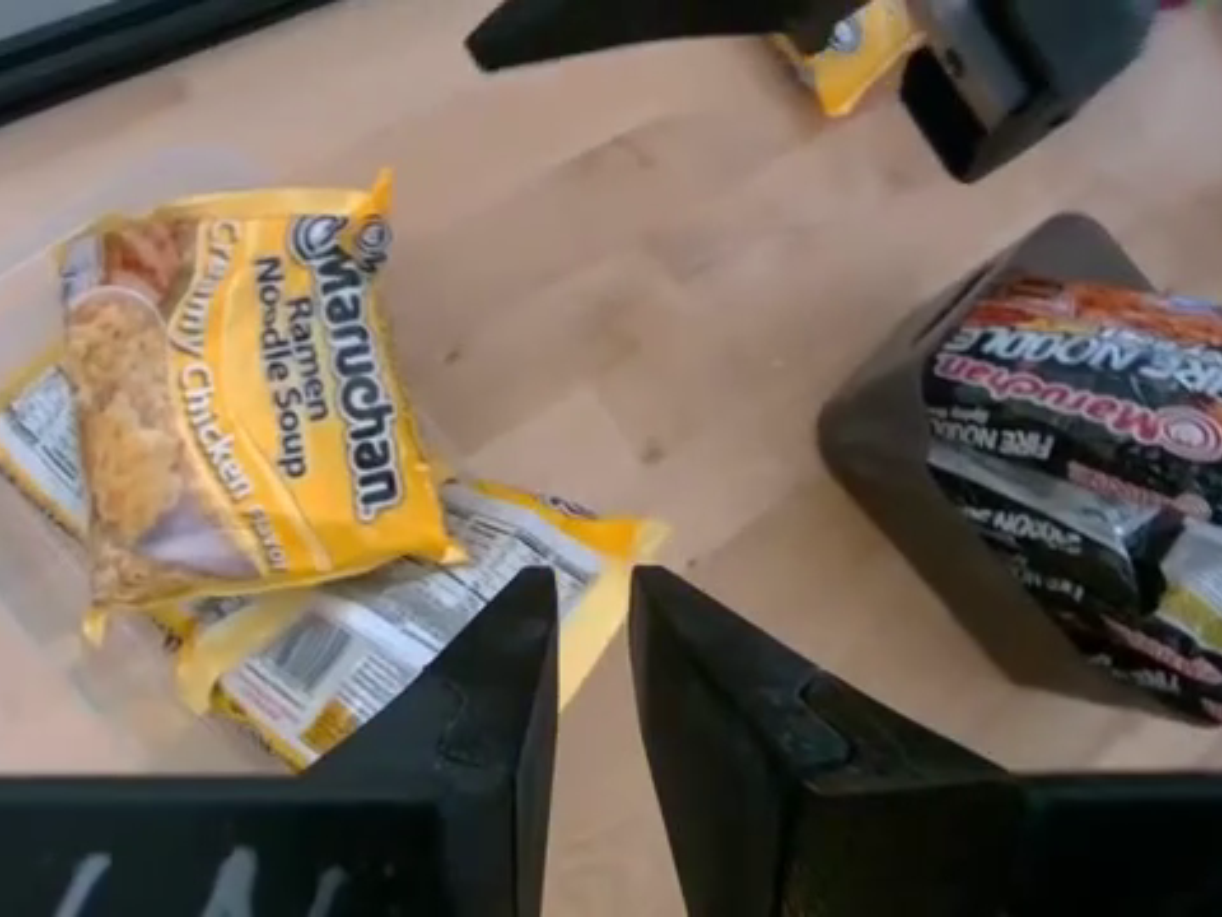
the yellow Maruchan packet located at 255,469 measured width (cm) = 9.7
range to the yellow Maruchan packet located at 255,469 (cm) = 24.9
